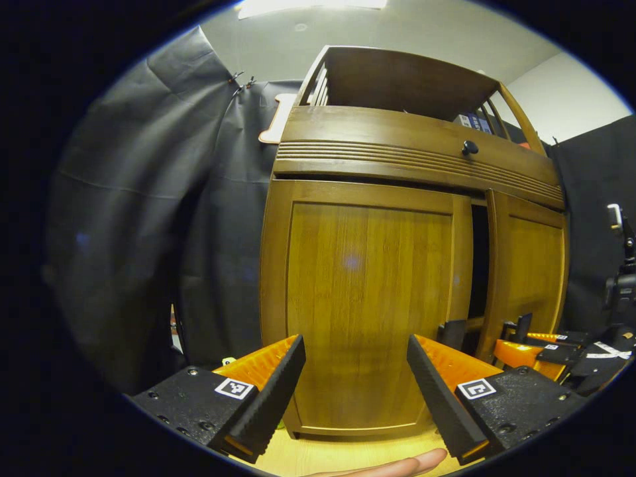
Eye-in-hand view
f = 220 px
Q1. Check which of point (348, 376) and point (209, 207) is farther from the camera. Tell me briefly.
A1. Looks like point (209, 207).

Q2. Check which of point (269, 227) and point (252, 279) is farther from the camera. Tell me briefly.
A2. Looks like point (252, 279).

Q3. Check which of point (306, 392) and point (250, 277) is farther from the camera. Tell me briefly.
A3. Looks like point (250, 277).

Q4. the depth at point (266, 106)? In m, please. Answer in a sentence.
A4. It's roughly 0.692 metres from the lens.

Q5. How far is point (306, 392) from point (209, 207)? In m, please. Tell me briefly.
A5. 0.619 metres or so.

